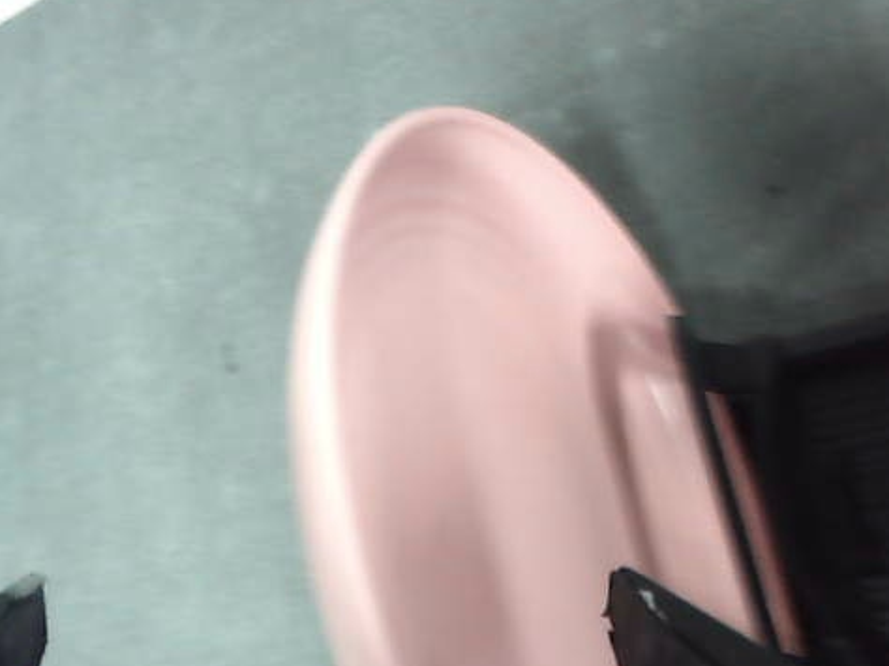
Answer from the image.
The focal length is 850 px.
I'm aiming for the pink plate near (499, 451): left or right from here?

right

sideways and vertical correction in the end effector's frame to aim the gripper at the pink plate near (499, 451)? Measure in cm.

right by 4.5, then down by 2.3

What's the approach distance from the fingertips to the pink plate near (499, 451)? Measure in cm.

10.4

